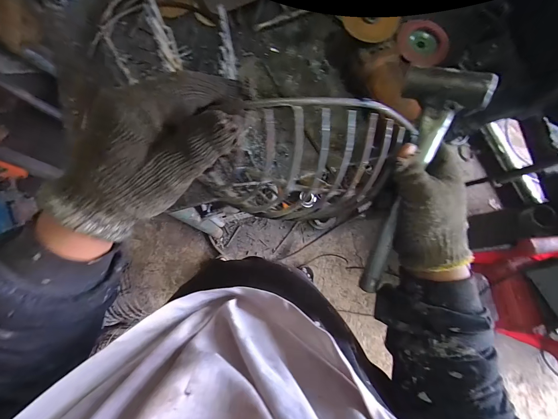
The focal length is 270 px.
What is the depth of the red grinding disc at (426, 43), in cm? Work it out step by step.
Edges: (395, 43), (449, 43)
Real size parallel to the image plane ≈ 9.8 cm
Size in the image = 449 - 395 = 54 px
Depth = focal length · real size / size in the image = 270 · 9.8 / 54 = 49.0 cm
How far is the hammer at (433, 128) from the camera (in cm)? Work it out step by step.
Edges: (487, 72), (359, 286)
Real size parallel to the image plane ≈ 26.1 cm
Size in the image = √((487 - 359)² + (286 - 72)²) = 249 px
Depth = focal length · real size / size in the image = 270 · 26.1 / 249 = 28.3 cm
